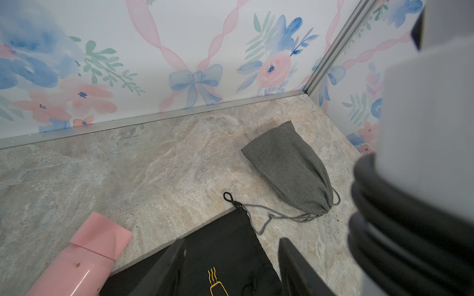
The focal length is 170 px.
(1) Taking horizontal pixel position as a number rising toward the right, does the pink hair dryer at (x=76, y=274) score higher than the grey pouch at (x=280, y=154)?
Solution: no
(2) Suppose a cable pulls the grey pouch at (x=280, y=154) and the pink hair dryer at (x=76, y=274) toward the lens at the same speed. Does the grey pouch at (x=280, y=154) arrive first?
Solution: no
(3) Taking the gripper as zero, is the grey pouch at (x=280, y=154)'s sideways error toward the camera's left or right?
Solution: right
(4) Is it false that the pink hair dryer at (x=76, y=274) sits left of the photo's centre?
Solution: no
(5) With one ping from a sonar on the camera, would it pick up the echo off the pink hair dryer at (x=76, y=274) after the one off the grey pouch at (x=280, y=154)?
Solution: no
